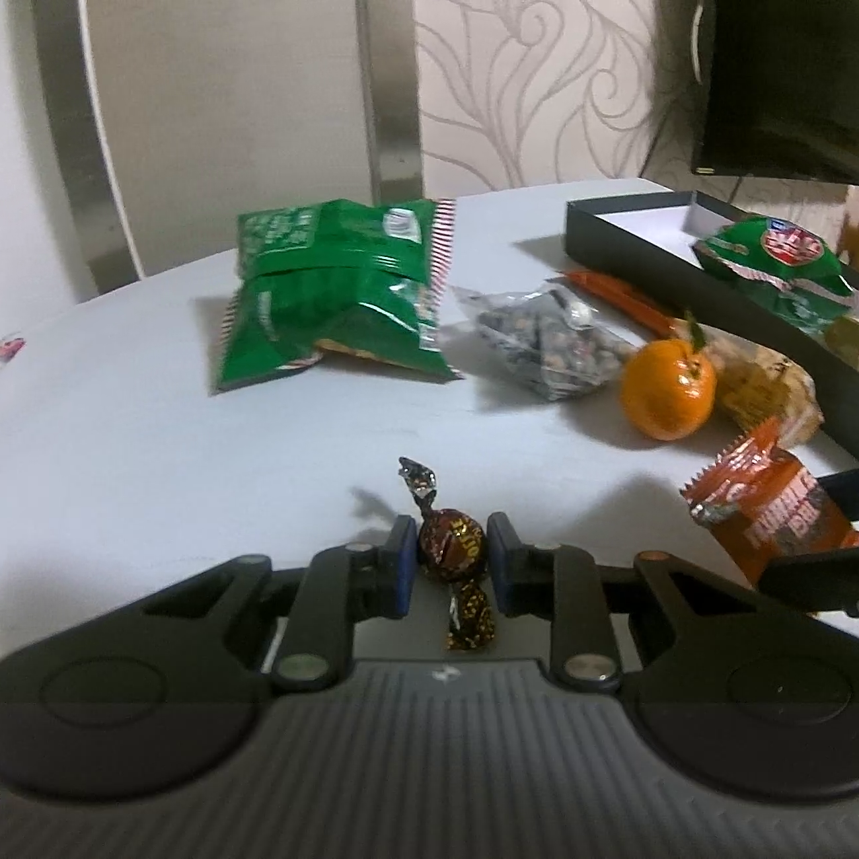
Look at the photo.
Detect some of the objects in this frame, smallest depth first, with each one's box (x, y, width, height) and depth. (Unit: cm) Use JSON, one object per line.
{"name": "beige snack packet", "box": [673, 320, 151, 129], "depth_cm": 18.1}
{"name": "green snack bag", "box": [217, 200, 240, 191], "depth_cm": 21.8}
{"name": "clear plastic candy bag", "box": [455, 285, 181, 116], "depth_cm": 21.9}
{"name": "orange stick snack", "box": [565, 270, 110, 68], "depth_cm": 29.0}

